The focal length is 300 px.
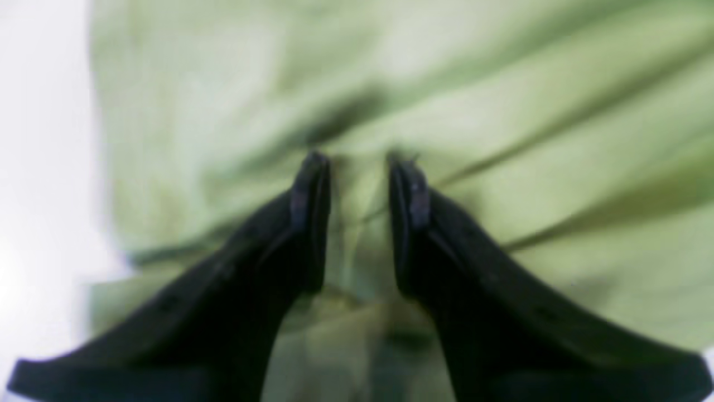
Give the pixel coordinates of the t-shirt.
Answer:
(502, 112)

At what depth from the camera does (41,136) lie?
12.3 centimetres

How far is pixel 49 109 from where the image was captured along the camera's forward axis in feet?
0.40
